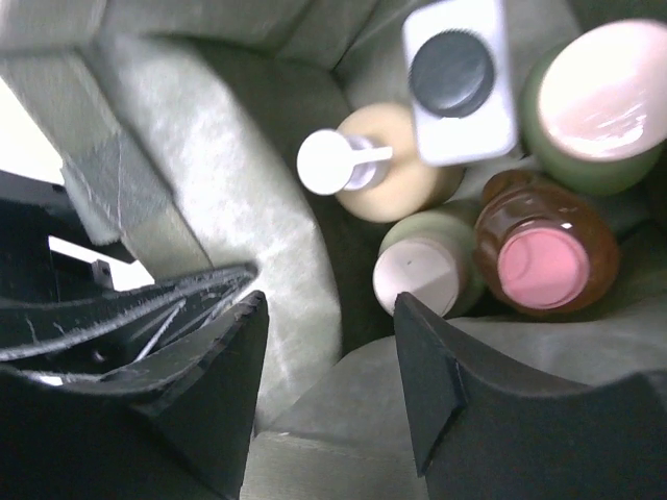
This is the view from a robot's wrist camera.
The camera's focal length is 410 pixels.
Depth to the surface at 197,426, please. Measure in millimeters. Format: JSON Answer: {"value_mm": 75}
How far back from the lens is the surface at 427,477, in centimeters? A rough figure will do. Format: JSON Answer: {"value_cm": 10}
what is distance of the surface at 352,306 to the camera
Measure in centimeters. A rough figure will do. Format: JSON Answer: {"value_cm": 23}
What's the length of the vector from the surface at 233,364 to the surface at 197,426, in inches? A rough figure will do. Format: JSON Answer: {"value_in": 1}
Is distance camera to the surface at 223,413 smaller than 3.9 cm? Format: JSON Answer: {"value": false}
